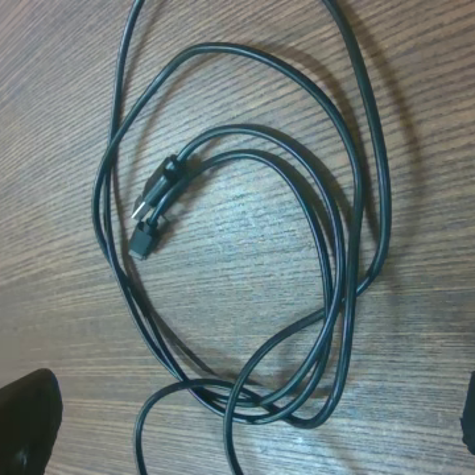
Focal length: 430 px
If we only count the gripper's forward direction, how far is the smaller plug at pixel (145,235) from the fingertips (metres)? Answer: Something like 0.101 m.
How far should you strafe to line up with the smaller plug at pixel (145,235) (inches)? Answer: 2.2 in to the left, more or less.
